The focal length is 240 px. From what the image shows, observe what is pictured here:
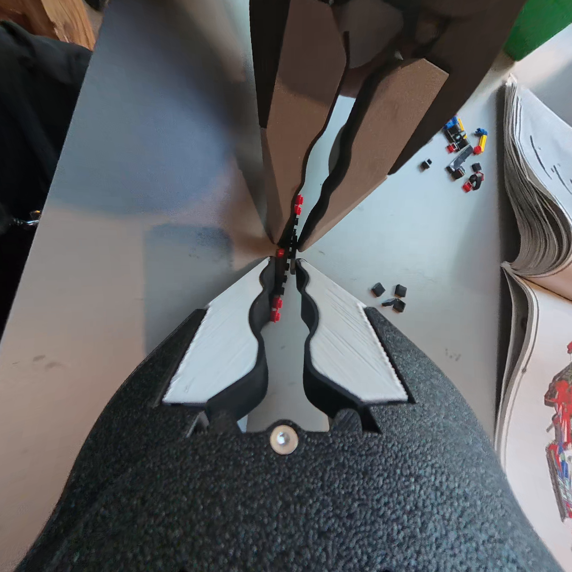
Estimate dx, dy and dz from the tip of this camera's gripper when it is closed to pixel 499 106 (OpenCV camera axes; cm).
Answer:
(25.0, -19.6, 12.8)

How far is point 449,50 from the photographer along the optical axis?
0.088 meters

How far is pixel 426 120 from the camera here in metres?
0.102

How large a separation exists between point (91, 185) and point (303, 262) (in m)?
0.120

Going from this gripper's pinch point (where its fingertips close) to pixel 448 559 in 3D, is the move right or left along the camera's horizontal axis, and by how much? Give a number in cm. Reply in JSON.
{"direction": "right", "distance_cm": 2.6}

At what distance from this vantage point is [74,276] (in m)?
0.119

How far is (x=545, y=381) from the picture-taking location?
20.3 centimetres

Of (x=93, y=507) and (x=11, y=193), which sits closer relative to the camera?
(x=93, y=507)

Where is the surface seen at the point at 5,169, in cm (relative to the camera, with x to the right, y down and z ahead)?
(-18.4, -7.7, 15.7)

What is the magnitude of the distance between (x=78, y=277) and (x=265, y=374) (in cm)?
10.8

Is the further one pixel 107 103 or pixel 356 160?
pixel 107 103

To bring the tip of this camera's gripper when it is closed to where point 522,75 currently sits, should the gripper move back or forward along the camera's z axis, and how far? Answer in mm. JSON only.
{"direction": "forward", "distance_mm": 160}

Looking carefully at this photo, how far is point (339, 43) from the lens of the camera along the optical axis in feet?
0.285

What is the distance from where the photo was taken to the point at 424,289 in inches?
7.72

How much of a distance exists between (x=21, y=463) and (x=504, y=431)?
30.5 cm

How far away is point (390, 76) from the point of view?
0.093 m

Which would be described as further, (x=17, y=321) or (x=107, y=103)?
(x=107, y=103)

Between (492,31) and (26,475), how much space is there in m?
0.250

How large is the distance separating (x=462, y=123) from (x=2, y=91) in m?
0.417

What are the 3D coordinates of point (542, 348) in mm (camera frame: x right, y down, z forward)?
(213, 52, 199)

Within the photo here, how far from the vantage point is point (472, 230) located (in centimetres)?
22.8

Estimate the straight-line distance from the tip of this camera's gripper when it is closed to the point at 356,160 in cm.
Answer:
6.9

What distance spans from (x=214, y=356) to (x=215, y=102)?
16.9cm

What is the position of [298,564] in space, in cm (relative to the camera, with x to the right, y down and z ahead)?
(0.2, 4.3, 3.7)

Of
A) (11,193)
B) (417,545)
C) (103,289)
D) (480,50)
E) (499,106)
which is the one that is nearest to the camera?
(417,545)

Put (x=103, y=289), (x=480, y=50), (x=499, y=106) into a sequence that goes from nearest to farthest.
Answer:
1. (x=480, y=50)
2. (x=103, y=289)
3. (x=499, y=106)

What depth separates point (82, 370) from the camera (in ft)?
0.372
